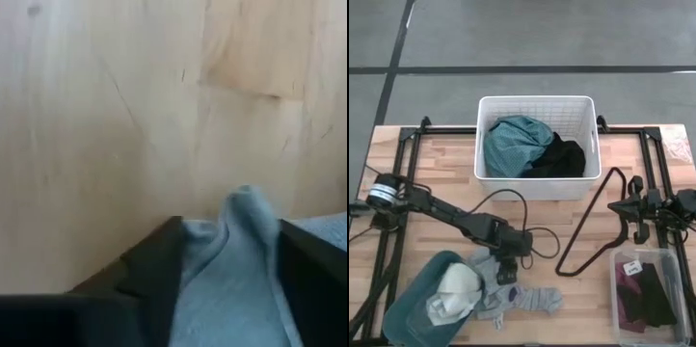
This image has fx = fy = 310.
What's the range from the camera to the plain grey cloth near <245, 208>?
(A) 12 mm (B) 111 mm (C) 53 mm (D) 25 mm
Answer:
B
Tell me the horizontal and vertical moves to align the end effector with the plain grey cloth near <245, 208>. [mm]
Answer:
right: 6 mm, then up: 7 mm
